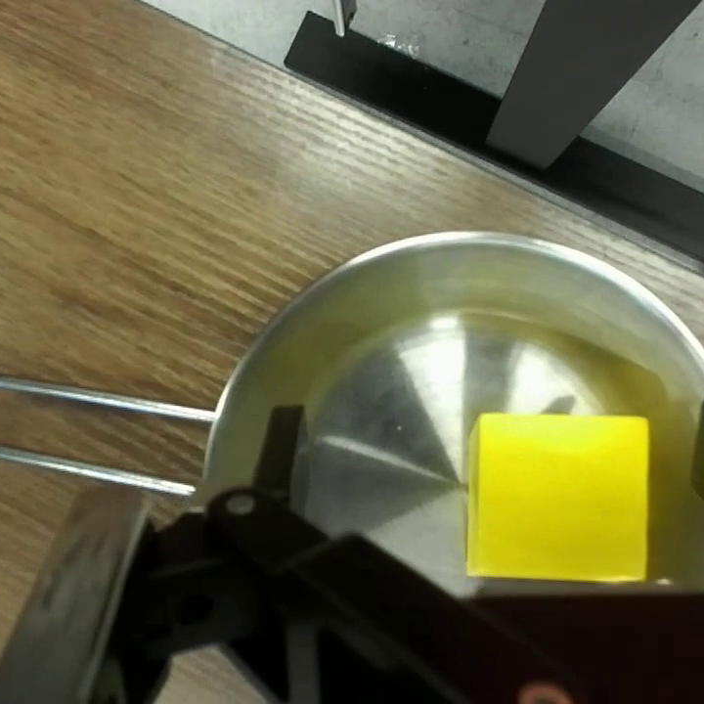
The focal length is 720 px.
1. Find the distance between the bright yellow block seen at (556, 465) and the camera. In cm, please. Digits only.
17.1
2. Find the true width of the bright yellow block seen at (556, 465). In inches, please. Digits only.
1.6
